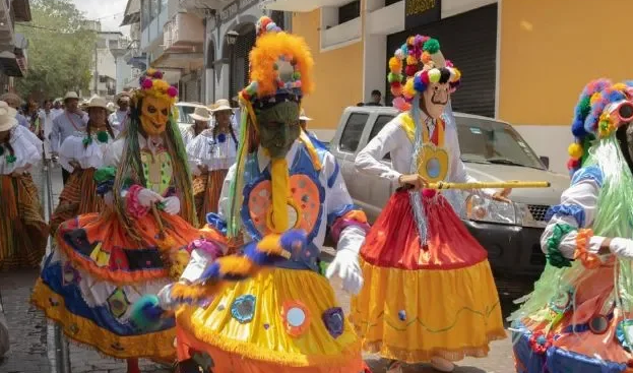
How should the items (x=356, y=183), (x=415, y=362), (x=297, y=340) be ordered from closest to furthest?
(x=297, y=340)
(x=415, y=362)
(x=356, y=183)

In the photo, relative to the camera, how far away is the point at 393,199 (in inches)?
207

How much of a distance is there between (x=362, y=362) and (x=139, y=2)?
57753mm

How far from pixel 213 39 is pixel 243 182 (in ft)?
94.9

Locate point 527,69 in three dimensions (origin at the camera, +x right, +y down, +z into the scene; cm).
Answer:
(342, -189, 1225)

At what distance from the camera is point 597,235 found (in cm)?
309

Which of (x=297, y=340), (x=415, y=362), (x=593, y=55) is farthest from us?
(x=593, y=55)

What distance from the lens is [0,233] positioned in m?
8.82

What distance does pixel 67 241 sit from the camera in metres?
5.05

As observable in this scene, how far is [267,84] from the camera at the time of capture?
10.4 feet

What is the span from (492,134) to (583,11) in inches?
155

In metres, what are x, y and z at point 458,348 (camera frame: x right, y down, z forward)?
(0.92, 1.05, 4.85)

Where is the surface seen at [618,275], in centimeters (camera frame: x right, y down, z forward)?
(123, 36, 306)

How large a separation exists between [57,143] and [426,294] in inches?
361

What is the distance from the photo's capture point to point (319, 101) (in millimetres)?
21493

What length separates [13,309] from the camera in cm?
725

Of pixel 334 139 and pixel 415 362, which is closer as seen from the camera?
pixel 415 362

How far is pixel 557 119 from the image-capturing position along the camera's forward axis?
37.8 feet

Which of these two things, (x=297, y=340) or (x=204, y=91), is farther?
(x=204, y=91)

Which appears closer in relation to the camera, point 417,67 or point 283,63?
point 283,63

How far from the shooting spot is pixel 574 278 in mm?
3234

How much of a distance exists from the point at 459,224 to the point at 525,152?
128 inches

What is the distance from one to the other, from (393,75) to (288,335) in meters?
3.18
